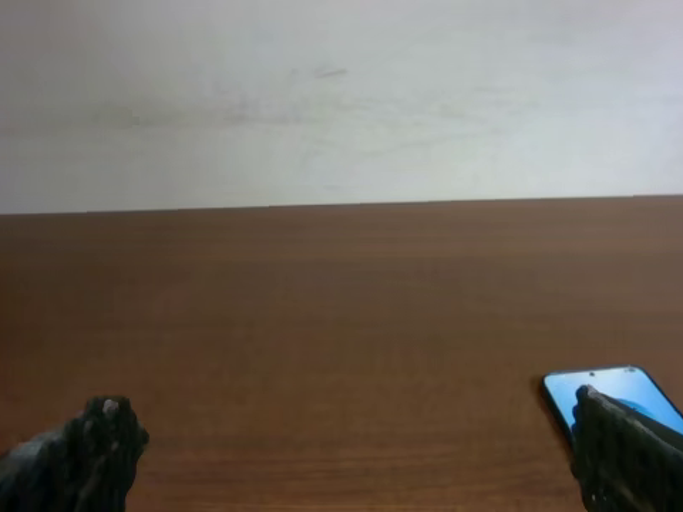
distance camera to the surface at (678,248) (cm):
47.7
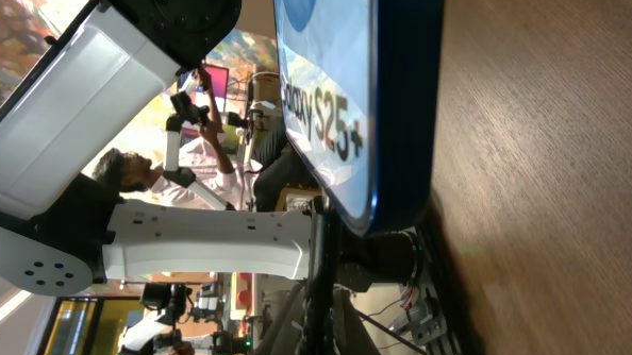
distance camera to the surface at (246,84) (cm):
243.9
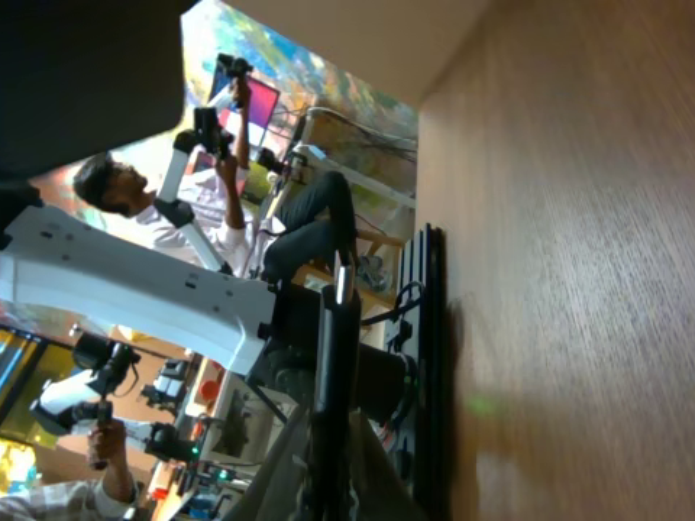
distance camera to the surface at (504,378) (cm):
35.3
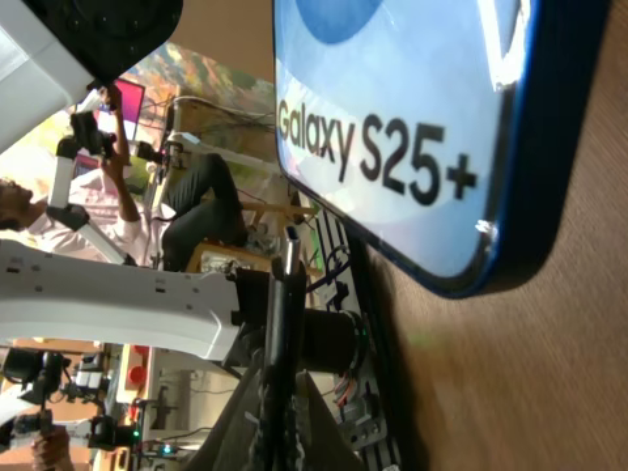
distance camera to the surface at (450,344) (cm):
37.3
